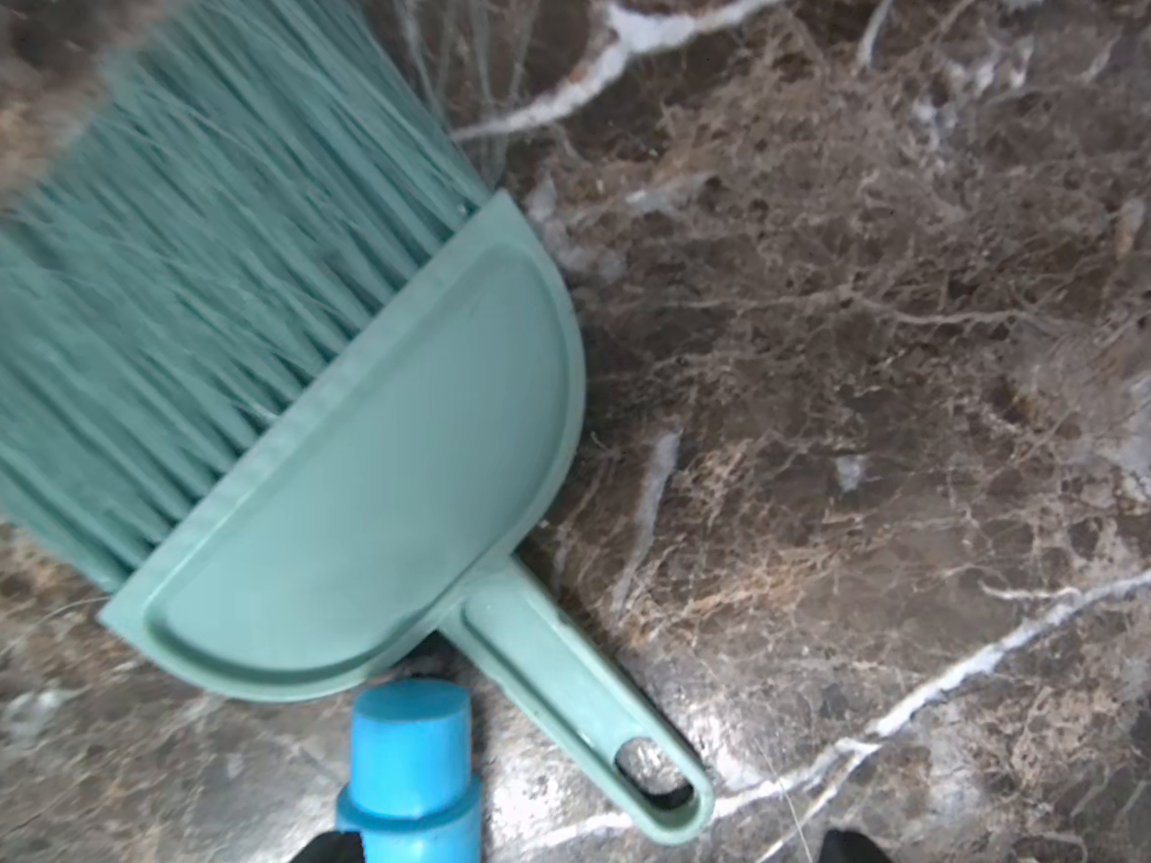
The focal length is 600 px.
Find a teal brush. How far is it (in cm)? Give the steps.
Position in the image: (244, 362)
Opposite edges: (191, 682), (561, 285)
Span in the image = sqrt((561 - 191)^2 + (682 - 285)^2) = 543 px
True span: about 11.8 cm
Depth = focal length * true span / span in the image = 600 * 11.8 / 543 = 13.0 cm
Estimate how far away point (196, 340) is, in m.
0.129
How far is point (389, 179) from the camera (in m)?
0.127
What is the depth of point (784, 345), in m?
0.141
